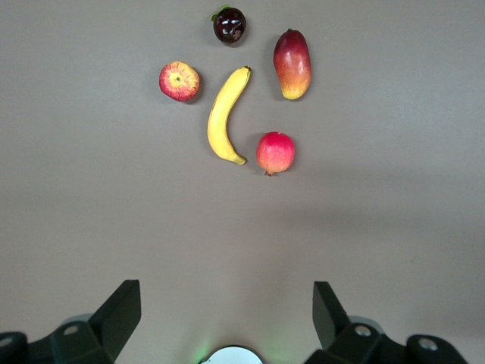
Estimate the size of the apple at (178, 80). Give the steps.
Physical size ~ 7.4 cm
Endpoints: (160, 71), (198, 90)
Apparent size = sqrt((198 - 160)**2 + (90 - 71)**2) = 42 px
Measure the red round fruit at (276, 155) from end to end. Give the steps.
Physical size ~ 7.7 cm
Endpoints: (268, 133), (282, 171)
Apparent size = sqrt((282 - 268)**2 + (171 - 133)**2) = 40 px
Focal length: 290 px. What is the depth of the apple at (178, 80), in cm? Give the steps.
Distance from the camera = focal length * physical size / apparent size = 290 * 7.4 / 42 = 51.1 cm
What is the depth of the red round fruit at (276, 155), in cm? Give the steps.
Distance from the camera = focal length * physical size / apparent size = 290 * 7.7 / 40 = 55.8 cm
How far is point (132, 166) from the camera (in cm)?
63.5
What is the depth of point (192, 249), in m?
0.672
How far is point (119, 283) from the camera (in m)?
0.695
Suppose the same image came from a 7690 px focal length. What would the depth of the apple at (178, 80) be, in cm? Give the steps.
Distance from the camera = focal length * physical size / apparent size = 7690 * 7.4 / 42 = 1354.9 cm
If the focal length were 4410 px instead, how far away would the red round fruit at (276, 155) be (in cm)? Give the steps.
Distance from the camera = focal length * physical size / apparent size = 4410 * 7.7 / 40 = 848.9 cm
